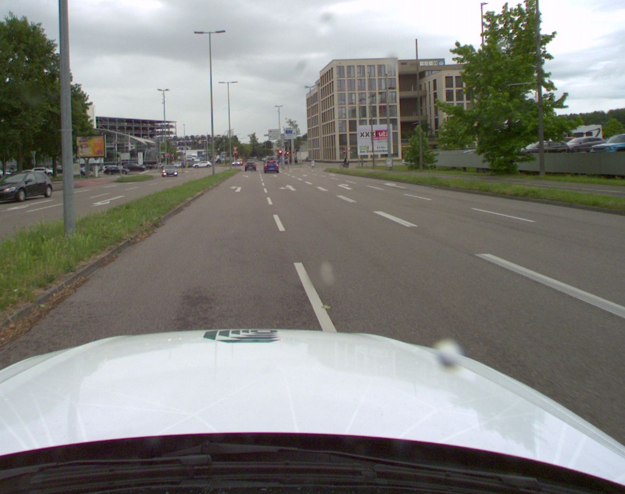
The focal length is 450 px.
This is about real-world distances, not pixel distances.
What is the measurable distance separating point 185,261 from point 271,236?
2620 mm

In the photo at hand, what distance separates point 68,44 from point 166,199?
841 centimetres

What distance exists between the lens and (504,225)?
36.1 ft

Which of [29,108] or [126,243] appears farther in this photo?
[29,108]

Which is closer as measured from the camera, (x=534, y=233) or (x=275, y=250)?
(x=275, y=250)

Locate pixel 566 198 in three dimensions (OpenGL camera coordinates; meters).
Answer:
(7.51, 1.57, -15.19)

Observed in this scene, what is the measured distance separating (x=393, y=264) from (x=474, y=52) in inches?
930

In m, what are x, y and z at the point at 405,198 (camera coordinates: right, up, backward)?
(3.45, 1.94, -18.24)

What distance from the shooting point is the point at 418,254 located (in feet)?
25.2

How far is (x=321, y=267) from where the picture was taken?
6.83 metres

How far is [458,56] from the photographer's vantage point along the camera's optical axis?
28.4 meters

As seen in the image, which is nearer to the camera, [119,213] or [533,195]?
[119,213]

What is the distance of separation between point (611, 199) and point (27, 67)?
48.0m

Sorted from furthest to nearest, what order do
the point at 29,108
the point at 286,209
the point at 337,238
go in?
the point at 29,108 > the point at 286,209 > the point at 337,238

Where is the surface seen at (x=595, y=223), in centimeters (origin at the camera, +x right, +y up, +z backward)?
(612, 64, -1133)

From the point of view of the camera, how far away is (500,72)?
2783 cm

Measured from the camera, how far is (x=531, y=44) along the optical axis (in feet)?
87.1

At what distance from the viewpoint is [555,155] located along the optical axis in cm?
3271

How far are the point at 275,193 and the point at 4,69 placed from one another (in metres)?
33.2

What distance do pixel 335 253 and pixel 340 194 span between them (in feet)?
40.8

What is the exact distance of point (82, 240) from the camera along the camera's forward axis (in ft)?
21.7

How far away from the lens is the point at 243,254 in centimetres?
742

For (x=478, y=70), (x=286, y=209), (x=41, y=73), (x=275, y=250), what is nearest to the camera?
(x=275, y=250)
